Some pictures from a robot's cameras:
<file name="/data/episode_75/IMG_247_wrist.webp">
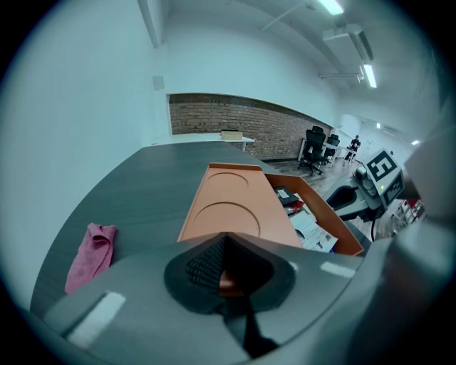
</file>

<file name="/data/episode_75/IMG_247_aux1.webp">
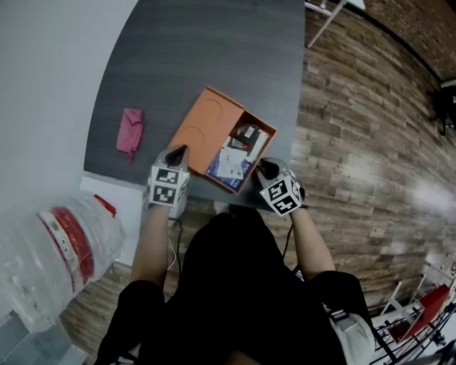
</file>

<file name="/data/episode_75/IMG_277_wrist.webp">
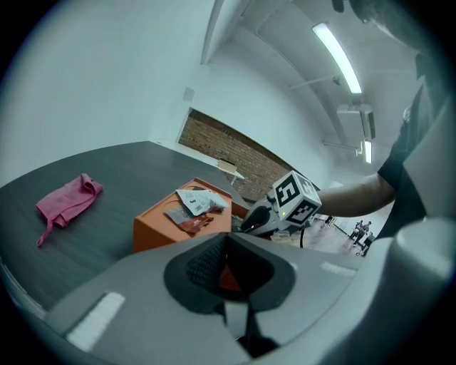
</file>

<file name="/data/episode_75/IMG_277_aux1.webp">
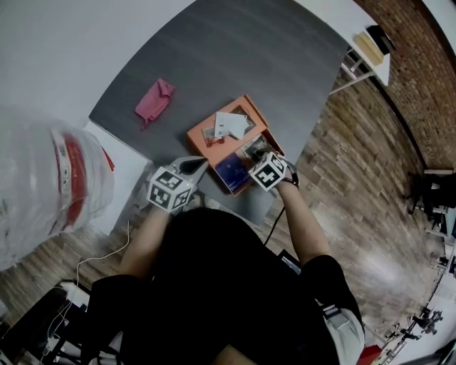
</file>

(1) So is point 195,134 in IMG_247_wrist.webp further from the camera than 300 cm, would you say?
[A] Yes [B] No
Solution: B
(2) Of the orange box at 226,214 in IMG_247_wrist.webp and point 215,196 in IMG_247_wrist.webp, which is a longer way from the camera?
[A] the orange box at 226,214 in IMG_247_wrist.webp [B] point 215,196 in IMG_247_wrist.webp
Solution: B
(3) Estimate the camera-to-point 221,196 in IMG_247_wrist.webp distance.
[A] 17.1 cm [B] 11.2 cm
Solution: A
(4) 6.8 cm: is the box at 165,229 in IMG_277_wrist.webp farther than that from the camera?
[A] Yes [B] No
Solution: A
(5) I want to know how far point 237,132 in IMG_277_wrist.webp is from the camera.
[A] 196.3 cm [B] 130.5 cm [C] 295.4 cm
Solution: A
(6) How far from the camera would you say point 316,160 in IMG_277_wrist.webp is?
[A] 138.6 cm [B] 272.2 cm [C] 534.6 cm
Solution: B
